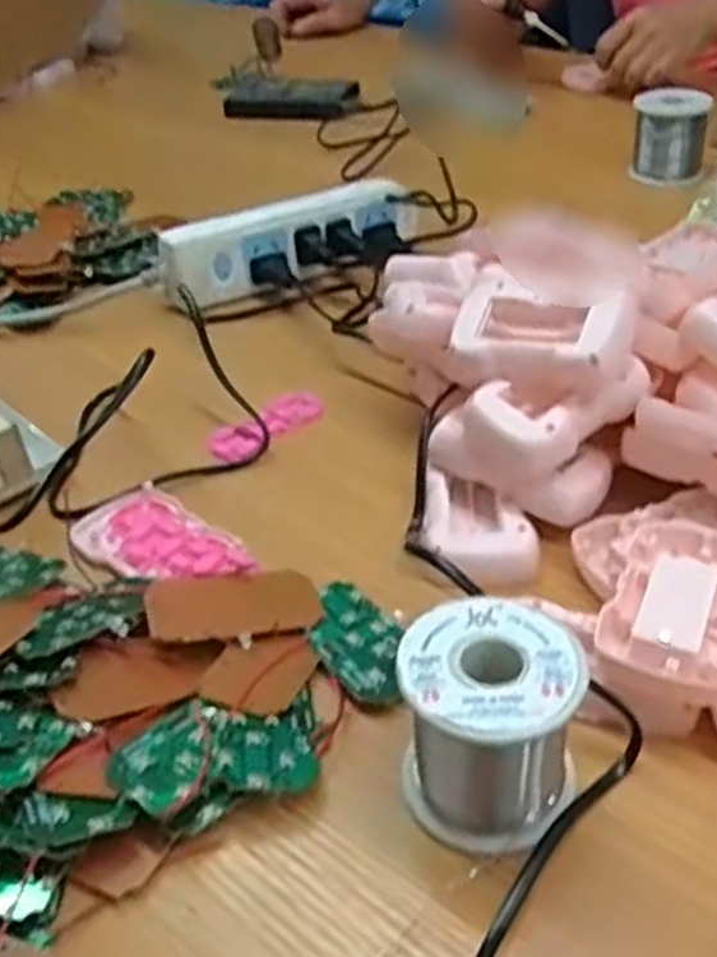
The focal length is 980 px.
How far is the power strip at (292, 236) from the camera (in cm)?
71.0
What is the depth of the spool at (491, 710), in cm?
34.4
